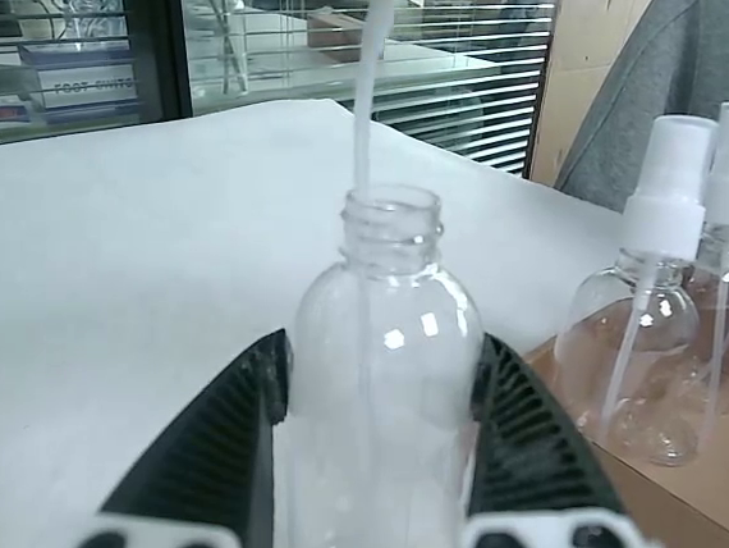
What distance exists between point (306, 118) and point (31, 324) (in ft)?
1.487

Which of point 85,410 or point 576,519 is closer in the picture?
point 576,519

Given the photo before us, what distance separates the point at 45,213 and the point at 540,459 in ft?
1.397

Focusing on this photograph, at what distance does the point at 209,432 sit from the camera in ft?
0.332

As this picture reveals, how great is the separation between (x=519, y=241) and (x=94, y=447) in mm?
322

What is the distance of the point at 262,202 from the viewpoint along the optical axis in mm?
468

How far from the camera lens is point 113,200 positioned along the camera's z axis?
452 mm

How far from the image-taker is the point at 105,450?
240 mm

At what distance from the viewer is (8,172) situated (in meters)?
0.488

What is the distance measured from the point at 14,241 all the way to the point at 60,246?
0.031 metres

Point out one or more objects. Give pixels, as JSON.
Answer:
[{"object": "blinds", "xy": [476, 51]}, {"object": "clear bottle", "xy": [386, 345]}]

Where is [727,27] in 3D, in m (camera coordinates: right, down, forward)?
(0.248, -0.168, 0.389)

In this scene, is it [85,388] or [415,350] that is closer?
[415,350]

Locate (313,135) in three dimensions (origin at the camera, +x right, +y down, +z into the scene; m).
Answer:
(-0.056, -0.153, 0.642)

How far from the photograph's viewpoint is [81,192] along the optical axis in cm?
46.0

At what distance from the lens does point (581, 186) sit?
50.3cm

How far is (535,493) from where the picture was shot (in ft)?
0.288

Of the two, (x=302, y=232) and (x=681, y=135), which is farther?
(x=302, y=232)
